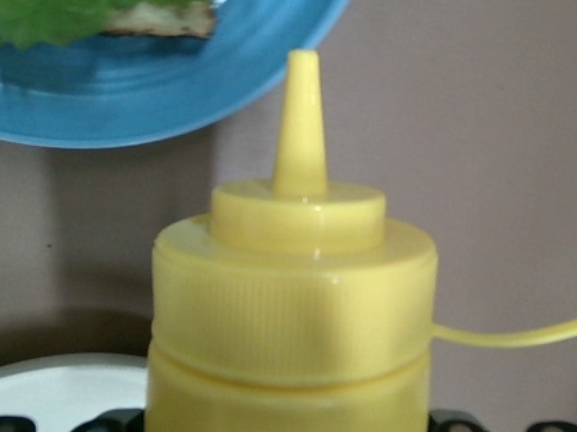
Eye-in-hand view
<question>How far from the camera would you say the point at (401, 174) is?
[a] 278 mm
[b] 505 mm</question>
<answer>a</answer>
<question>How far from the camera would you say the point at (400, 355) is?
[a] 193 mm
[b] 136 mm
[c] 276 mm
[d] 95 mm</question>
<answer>d</answer>
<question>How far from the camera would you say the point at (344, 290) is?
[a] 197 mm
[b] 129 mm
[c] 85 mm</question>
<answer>c</answer>
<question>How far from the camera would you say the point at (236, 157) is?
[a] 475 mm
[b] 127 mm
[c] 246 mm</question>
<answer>c</answer>
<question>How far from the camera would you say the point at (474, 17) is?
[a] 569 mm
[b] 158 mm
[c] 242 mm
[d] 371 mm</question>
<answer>c</answer>
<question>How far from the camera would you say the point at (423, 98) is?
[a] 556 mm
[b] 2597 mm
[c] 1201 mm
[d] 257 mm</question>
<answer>d</answer>
